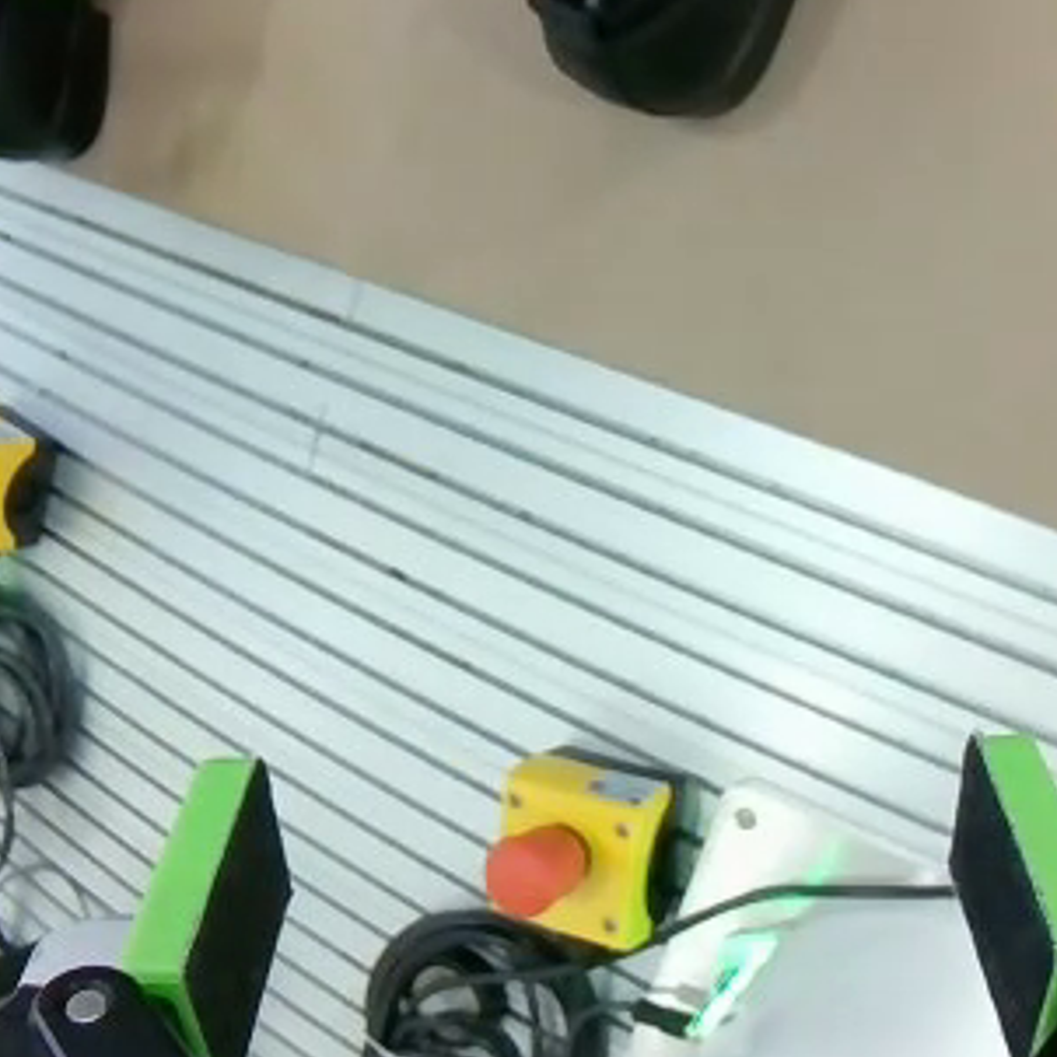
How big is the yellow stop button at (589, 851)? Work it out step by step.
Real size ≈ 7.1 cm
Opposite edges: (502, 832), (652, 865)
Size in the image = √((652 − 502)² + (865 − 832)²) = 154 px
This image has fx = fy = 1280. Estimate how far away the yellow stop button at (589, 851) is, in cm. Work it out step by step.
Depth = focal length × real size ÷ size in the image = 1280 × 7.1 ÷ 154 = 59.0 cm
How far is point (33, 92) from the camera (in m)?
0.551
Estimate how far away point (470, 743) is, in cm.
67.4
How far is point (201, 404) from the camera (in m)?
0.755
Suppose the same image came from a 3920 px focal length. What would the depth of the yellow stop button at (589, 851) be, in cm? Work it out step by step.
Depth = focal length × real size ÷ size in the image = 3920 × 7.1 ÷ 154 = 180.7 cm
